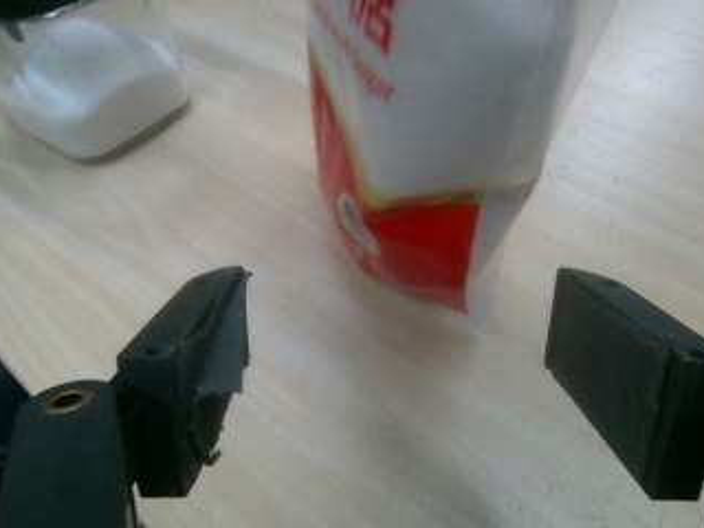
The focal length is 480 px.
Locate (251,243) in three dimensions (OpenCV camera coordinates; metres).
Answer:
(-0.041, -0.009, 0.196)

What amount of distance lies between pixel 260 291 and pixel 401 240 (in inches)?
2.69

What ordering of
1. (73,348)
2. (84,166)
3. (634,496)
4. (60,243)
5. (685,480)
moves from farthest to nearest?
1. (84,166)
2. (60,243)
3. (73,348)
4. (634,496)
5. (685,480)

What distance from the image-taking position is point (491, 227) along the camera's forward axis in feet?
0.414

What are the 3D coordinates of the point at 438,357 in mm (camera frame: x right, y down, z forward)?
(30, 32, 163)

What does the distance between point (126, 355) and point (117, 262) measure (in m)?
0.142

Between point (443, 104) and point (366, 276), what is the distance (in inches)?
3.72

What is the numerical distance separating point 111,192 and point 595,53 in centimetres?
27.6

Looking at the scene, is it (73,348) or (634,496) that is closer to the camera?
(634,496)

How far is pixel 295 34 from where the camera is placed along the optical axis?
0.992ft

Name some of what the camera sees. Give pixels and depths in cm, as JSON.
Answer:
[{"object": "pouch", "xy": [416, 133], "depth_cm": 10.7}, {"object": "jar", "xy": [93, 91], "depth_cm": 21.1}]

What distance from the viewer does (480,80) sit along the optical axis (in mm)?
91

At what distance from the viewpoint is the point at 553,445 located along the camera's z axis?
0.471ft

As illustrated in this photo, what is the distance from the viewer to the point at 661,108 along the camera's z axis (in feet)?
0.805

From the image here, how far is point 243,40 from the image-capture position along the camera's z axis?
0.300 metres

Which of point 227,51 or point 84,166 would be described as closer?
point 84,166

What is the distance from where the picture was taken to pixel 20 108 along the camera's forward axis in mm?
219

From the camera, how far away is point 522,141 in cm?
10.1
